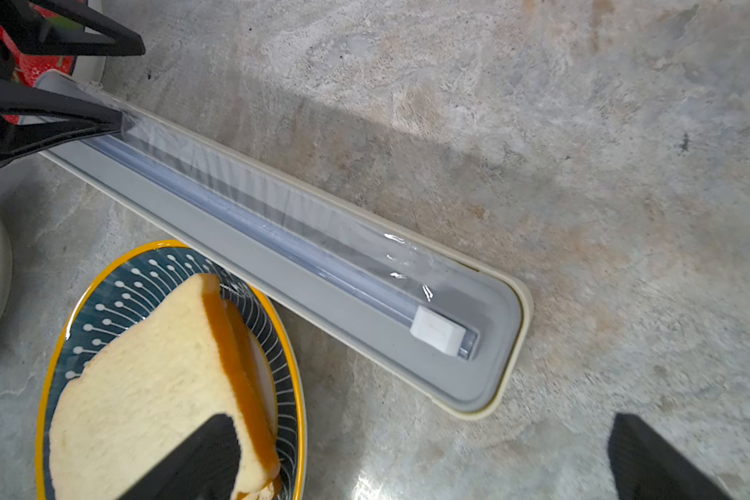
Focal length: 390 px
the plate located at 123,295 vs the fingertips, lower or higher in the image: Higher
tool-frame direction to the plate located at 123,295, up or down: Down
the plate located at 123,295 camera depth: 26.5 cm
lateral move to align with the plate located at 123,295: Left 21.0 cm
